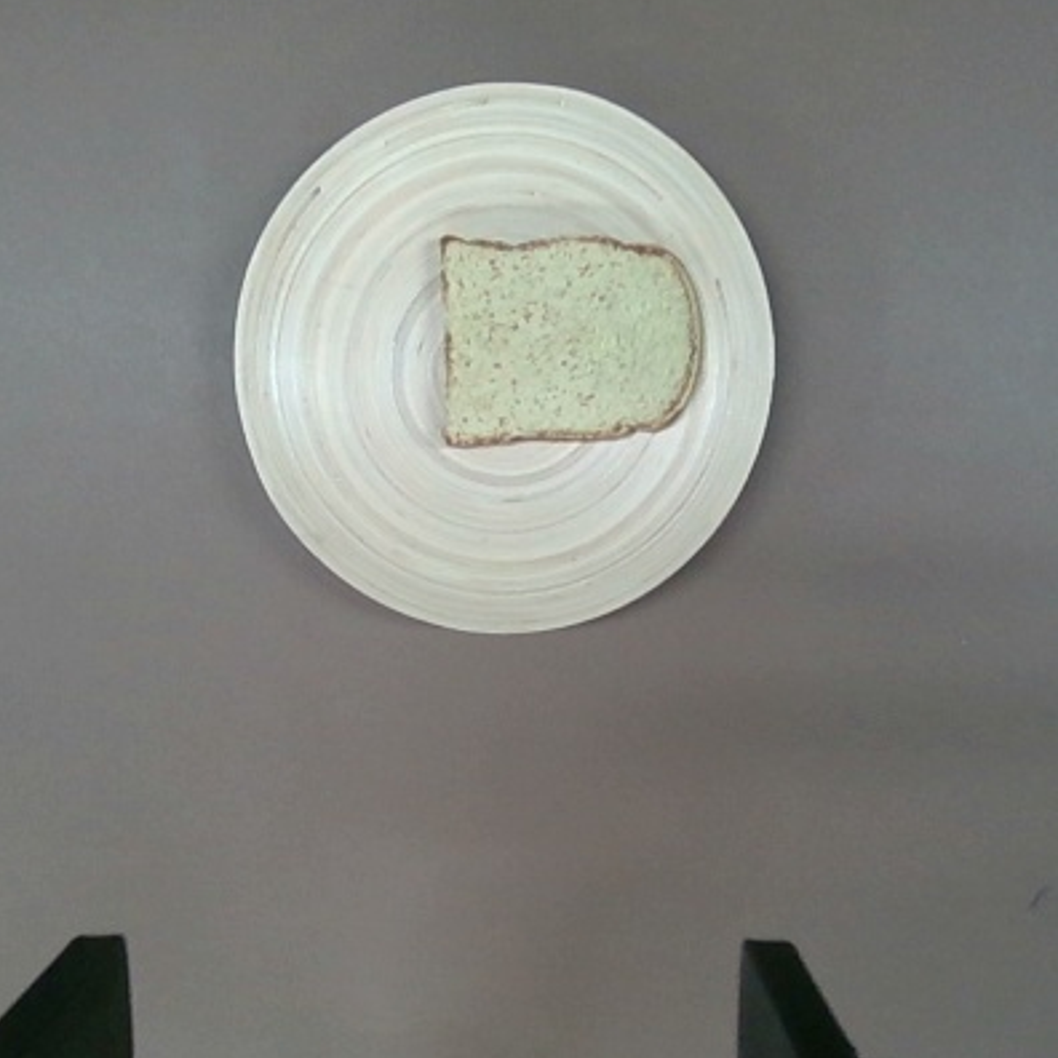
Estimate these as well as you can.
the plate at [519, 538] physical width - 30.1 centimetres.
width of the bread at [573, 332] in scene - 14.3 centimetres.
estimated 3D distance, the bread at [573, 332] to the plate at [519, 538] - 12.2 centimetres.
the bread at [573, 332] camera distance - 57.8 centimetres.
